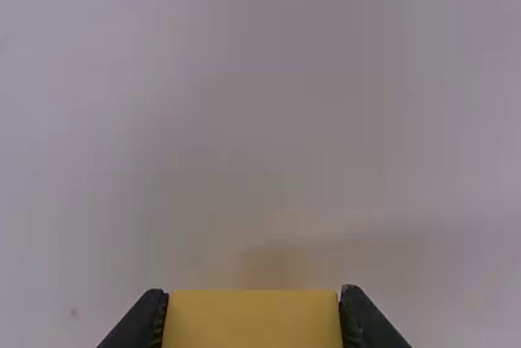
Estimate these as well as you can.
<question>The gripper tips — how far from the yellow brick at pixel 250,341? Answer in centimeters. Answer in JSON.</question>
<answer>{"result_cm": 1.3}</answer>
